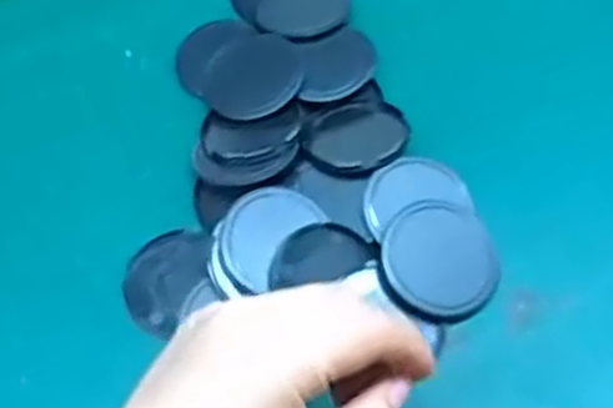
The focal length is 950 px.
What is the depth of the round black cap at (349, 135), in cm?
44.5
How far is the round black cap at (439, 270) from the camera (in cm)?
40.8
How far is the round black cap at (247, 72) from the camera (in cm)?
47.4
